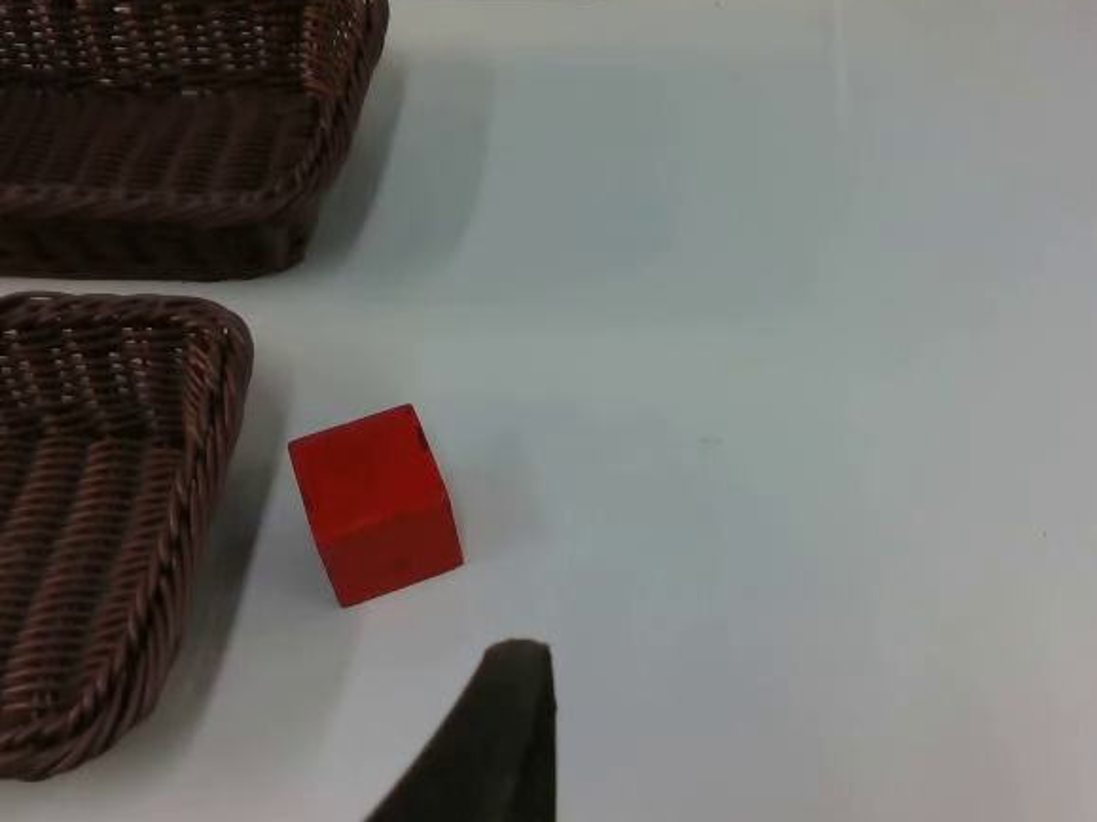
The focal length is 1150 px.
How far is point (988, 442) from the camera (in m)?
0.479
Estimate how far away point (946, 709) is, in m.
0.404
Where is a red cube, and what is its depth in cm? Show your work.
Location: (376, 502)
Opposite edges: (350, 423), (404, 586)
Size in the image = sqrt((404 - 350)^2 + (586 - 423)^2) = 172 px
Real size ≈ 6.6 cm
Distance = focal length * real size / size in the image = 1150 * 6.6 / 172 = 44.1 cm
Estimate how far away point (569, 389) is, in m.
0.505
